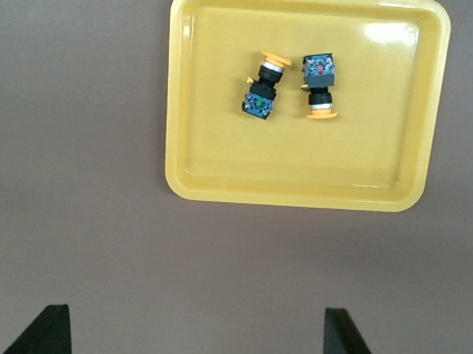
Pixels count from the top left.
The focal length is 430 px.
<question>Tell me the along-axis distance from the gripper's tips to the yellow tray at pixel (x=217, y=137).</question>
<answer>41.0 cm ahead.</answer>
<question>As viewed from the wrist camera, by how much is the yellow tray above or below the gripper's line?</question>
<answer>Just 4.2 cm up.</answer>
